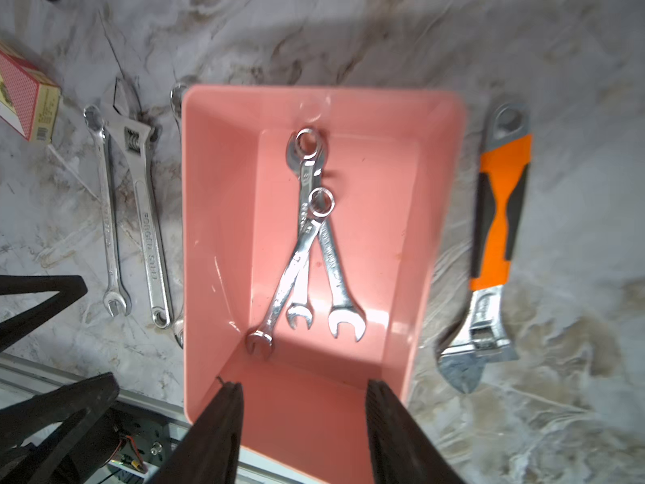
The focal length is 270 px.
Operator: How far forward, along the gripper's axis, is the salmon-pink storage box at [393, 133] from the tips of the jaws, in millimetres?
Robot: 149 mm
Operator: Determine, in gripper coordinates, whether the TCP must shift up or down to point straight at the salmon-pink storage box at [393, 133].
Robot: Up
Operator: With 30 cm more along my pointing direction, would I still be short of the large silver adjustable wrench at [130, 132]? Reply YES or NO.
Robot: NO
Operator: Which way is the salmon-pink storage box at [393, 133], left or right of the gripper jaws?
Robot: Right
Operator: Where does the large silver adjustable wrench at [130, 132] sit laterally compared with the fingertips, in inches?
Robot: Left 7.1 in
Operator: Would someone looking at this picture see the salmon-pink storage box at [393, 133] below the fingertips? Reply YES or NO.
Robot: NO
